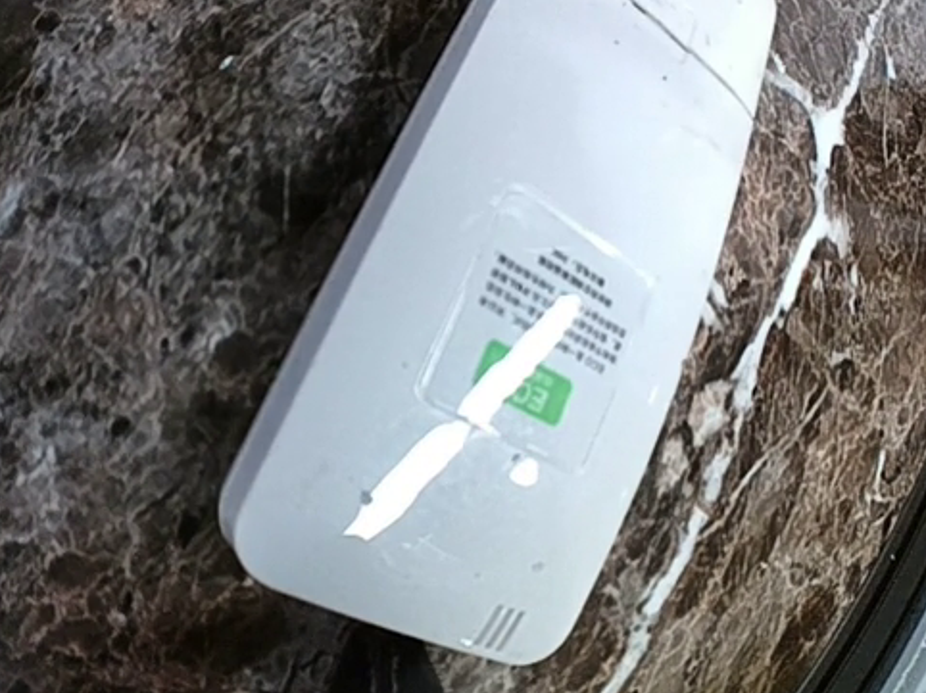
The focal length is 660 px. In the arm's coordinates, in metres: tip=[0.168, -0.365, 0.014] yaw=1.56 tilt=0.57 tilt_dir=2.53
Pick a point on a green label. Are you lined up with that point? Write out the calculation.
Green label: at (542, 396)
Going straight down, the gripper lands at: (378, 641)
Error right in the picture ≈ 0.017 m
Error up in the picture ≈ 0.041 m
Picture right, in the arm's axes = (cos(yaw), sin(yaw)) = (cos(1.56), sin(1.56)) = (0.011, 1.000)
Picture up, in the arm's axes = (-sin(yaw), cos(yaw)) = (-1.000, 0.011)
Move = error right * picture right + error up * picture up = 0.017 * (0.011, 1.000) + 0.041 * (-1.000, 0.011) = (-0.041, 0.017) m
Goal = tip + move = (0.168, -0.365) + (-0.041, 0.017) = (0.127, -0.348) m
Distance to move = sqrt((-0.041)^2 + 0.017^2) = 0.044 m
Lined up (within 0.02 m)? 0.044 >= 0.02, so no
